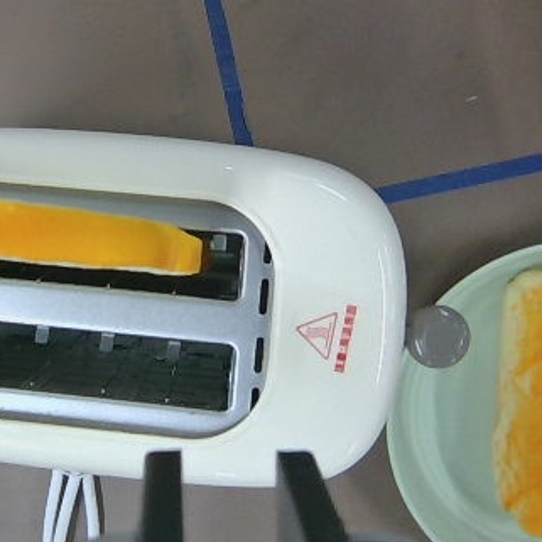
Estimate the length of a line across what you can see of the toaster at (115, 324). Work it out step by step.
Real size: about 12.8 cm
Edge pixels: (102, 472), (132, 136)
Apparent size = sqrt((132 - 102)^2 + (472 - 136)^2) = 337 px
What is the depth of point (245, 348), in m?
0.292
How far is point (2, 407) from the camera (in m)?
0.302
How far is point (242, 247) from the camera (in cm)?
29.6
